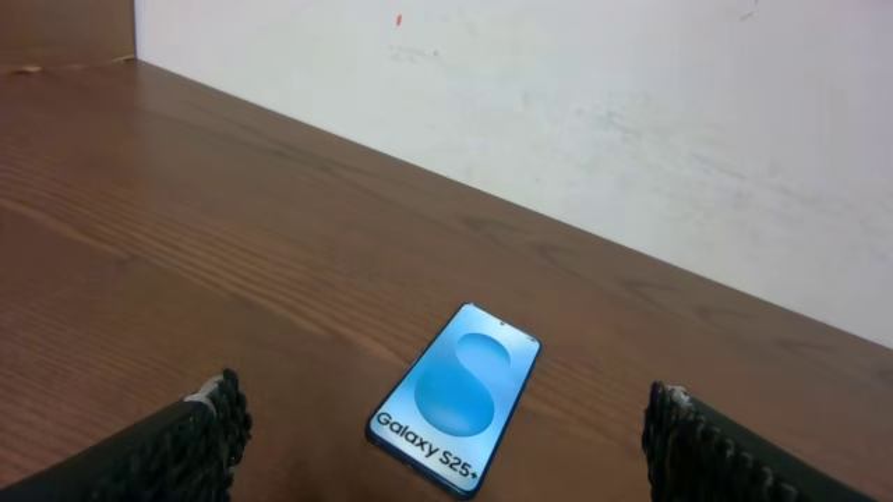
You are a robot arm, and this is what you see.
The phone: how wide? (in mm) Answer: Approx. 74 millimeters
What is the depth value of the phone? (in mm) Answer: Approx. 283 millimeters
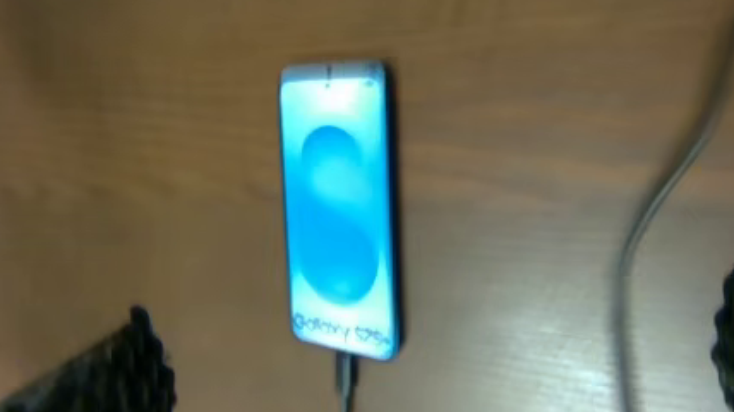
What is the depth value of the phone? (in mm) Answer: Approx. 306 millimeters
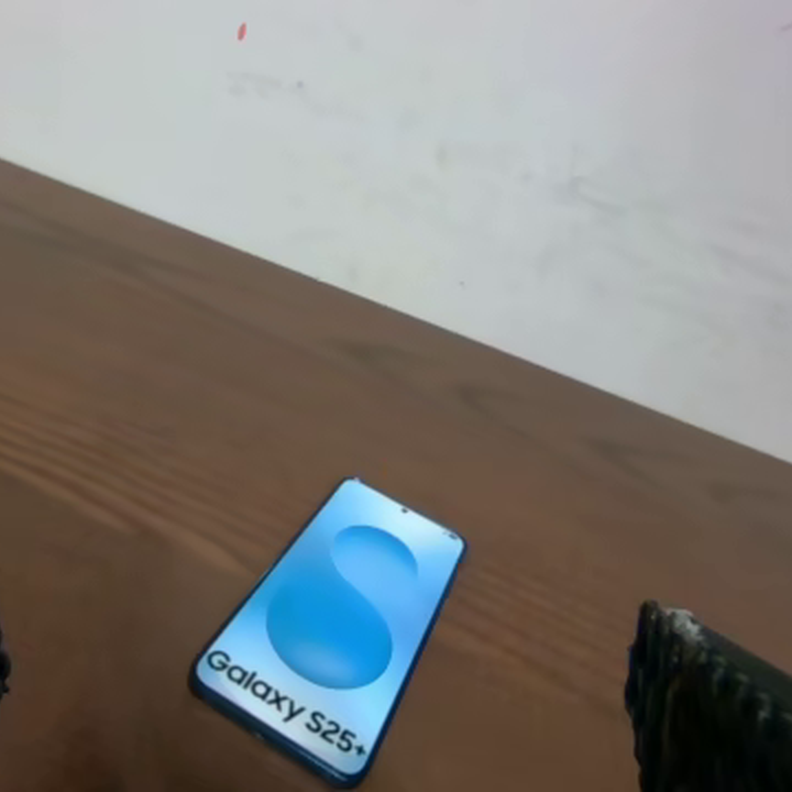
What is the depth value of the phone? (in mm) Answer: Approx. 281 millimeters
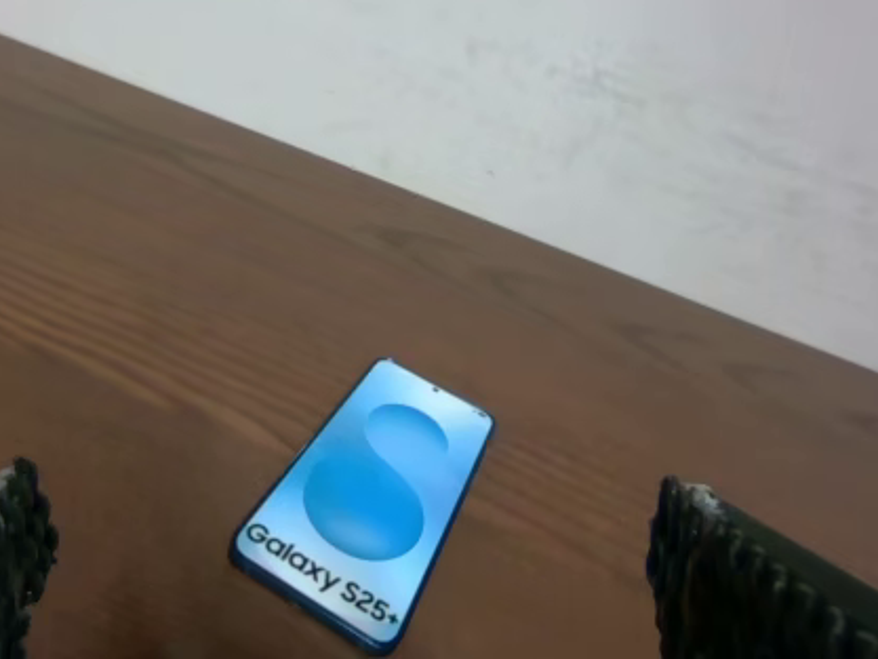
What is the depth value of the phone? (in mm) Answer: Approx. 281 millimeters
